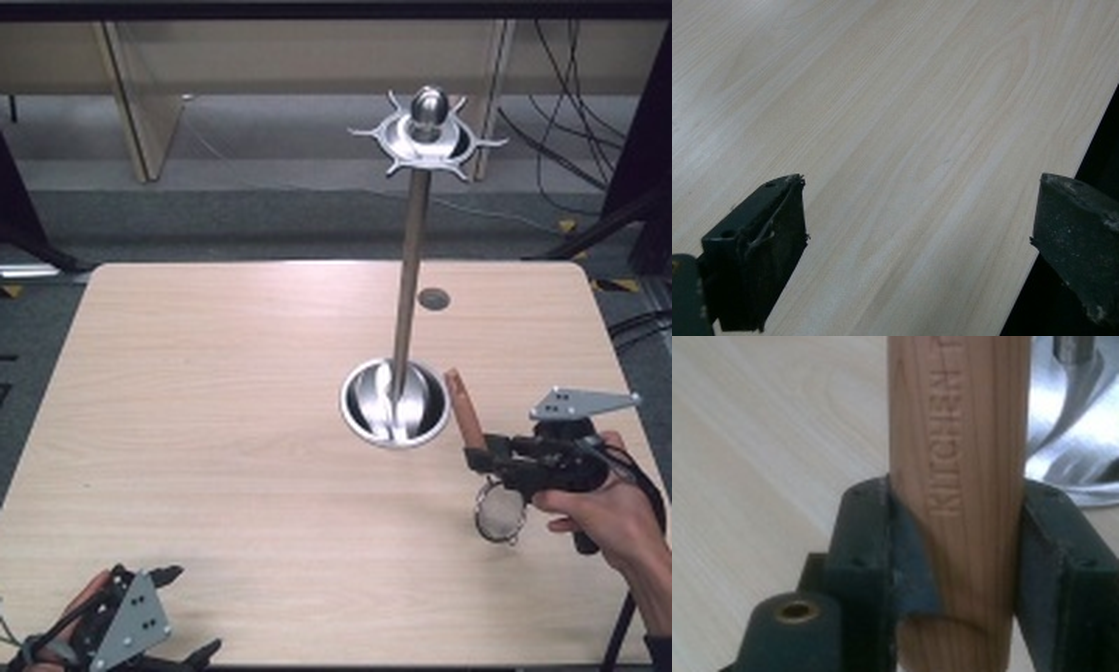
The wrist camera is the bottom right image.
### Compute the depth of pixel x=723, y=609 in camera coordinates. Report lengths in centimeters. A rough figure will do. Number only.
23

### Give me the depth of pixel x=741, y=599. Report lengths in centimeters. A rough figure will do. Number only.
23

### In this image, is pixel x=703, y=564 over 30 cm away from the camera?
No

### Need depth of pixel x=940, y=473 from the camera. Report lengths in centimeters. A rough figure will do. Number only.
9

